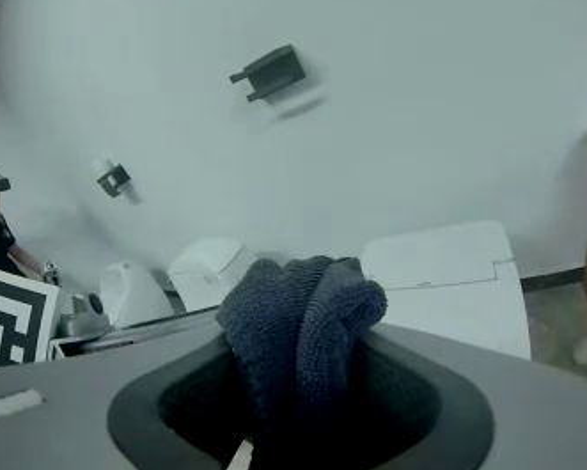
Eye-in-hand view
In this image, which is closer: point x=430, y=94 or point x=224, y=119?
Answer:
point x=430, y=94
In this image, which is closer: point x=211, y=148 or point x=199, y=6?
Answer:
point x=199, y=6
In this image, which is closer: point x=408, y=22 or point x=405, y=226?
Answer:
point x=408, y=22
